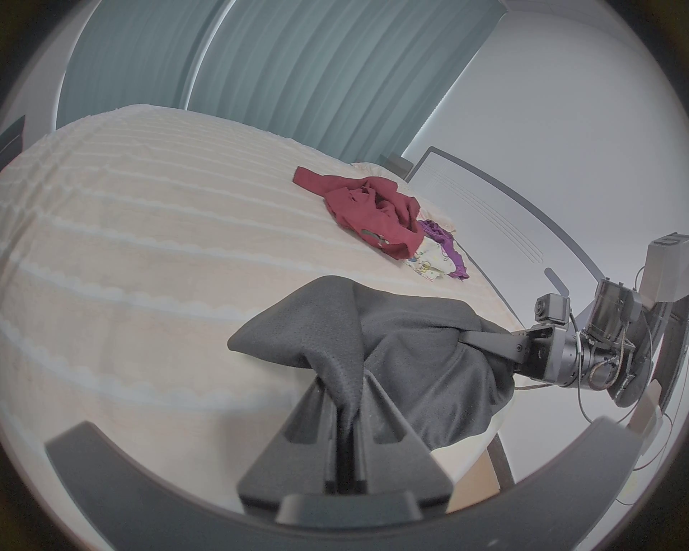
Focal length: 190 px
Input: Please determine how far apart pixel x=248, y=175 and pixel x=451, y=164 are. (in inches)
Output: 50 inches
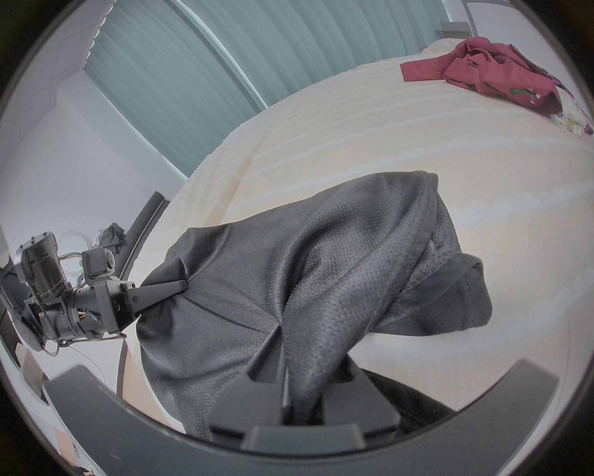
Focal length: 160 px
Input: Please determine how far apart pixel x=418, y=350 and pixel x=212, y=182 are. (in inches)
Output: 20 inches
